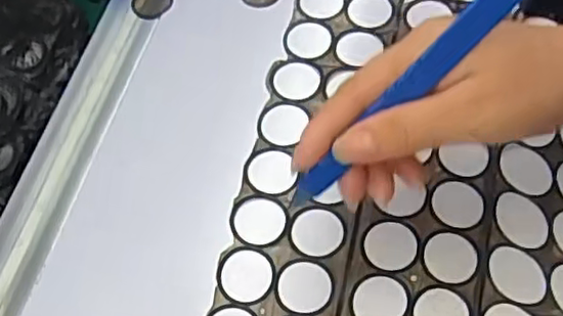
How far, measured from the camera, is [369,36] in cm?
43.2

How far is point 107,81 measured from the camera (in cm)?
43.4

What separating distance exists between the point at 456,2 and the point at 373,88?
0.600ft

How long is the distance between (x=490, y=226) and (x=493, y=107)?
0.363 ft

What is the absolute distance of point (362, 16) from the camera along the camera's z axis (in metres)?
0.44

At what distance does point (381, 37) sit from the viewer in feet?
1.42

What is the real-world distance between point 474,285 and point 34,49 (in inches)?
12.24

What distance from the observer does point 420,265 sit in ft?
1.17

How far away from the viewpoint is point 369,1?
44.7cm

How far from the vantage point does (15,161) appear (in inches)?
15.83

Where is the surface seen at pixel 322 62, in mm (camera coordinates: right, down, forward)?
(27, -59, 426)

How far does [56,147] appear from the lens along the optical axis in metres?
0.41

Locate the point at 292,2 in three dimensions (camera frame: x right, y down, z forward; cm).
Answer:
(0.7, -10.3, 45.4)

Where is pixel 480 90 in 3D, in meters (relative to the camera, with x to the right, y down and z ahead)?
(0.082, -0.027, 0.276)

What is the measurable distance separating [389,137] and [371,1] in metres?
0.19

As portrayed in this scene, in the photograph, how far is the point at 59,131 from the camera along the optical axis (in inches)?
16.30

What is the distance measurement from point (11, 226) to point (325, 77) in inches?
8.14
